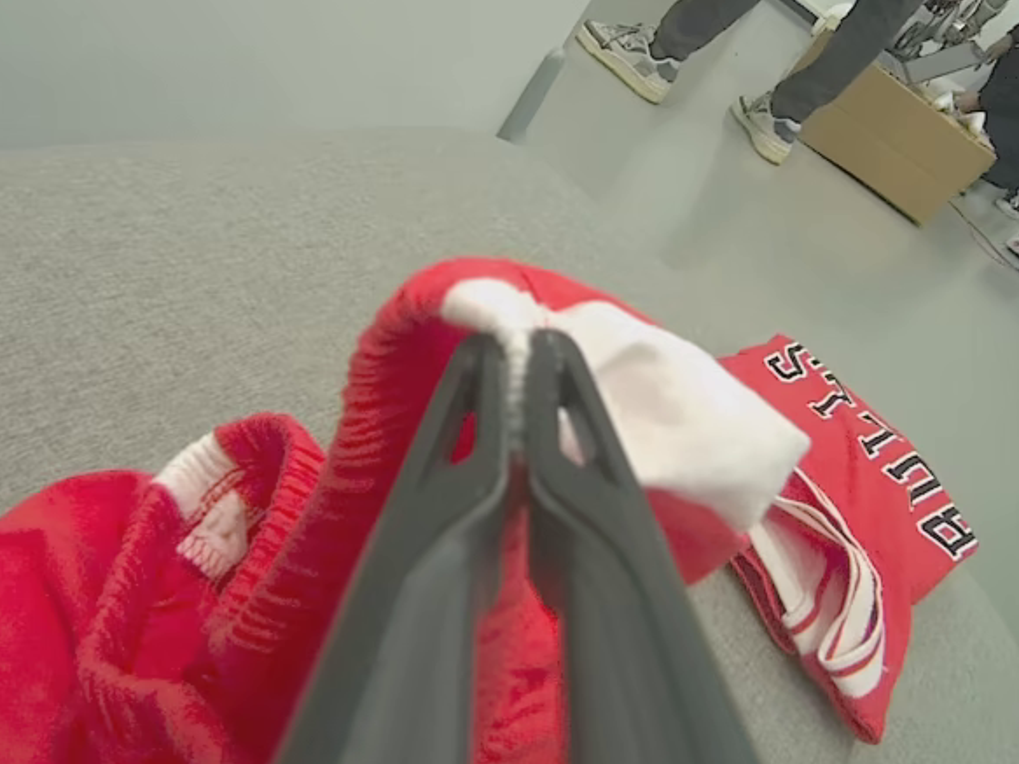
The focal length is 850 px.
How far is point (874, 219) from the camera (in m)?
2.493
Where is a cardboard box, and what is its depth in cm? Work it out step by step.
Location: (880, 131)
Edge pixels: (868, 186), (927, 102)
Size in pixels = √((927 - 868)² + (186 - 102)²) = 103 px
Real size ≈ 29.1 cm
Depth = focal length × real size / size in pixels = 850 × 29.1 / 103 = 240.1 cm
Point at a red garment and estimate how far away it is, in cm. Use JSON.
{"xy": [79, 761], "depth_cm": 16.8}
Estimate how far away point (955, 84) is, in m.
2.859
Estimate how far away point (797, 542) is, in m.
0.350
